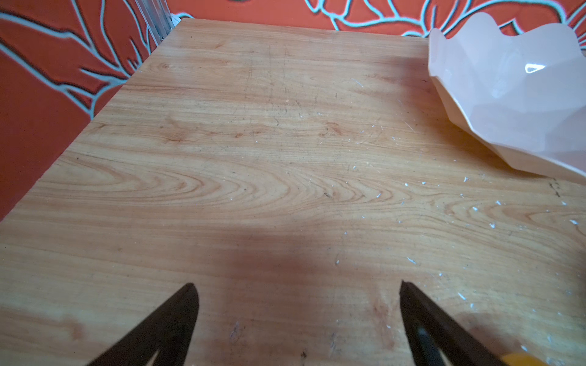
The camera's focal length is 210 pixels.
The move that takes the tool tip to the pale pink fruit bowl at 509,83, in its own frame, is 288 millimetres right, 70 millimetres up and 236 millimetres forward.
